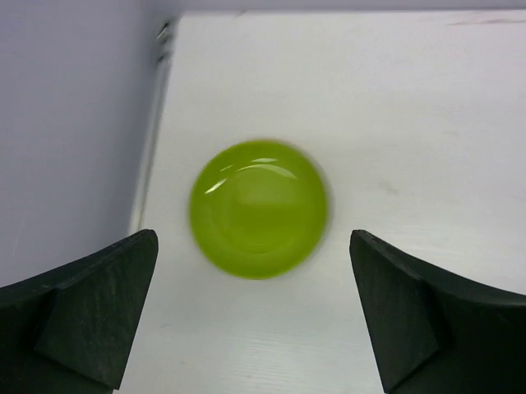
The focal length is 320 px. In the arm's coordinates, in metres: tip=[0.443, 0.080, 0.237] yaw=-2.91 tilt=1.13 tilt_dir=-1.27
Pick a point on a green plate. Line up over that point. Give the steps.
Green plate: pixel (259, 209)
Where the gripper would land: (290, 262)
Gap right in the picture ~ -0.036 m
Gap up in the picture ~ 0.062 m
Picture right, in the arm's axes = (cos(yaw), sin(yaw)) = (cos(-2.91), sin(-2.91)) = (-0.973, -0.230)
Picture up, in the arm's axes = (-sin(yaw), cos(yaw)) = (0.230, -0.973)
Move = gap right * picture right + gap up * picture up = -0.036 * (-0.973, -0.230) + 0.062 * (0.230, -0.973) = (0.049, -0.052) m
Target = tip + move = (0.443, 0.080) + (0.049, -0.052) = (0.492, 0.028) m
Length of the move = sqrt(0.049**2 + (-0.052)**2) = 0.071 m
Lined up before moving (within 0.02 m)? 0.071 >= 0.02, so no
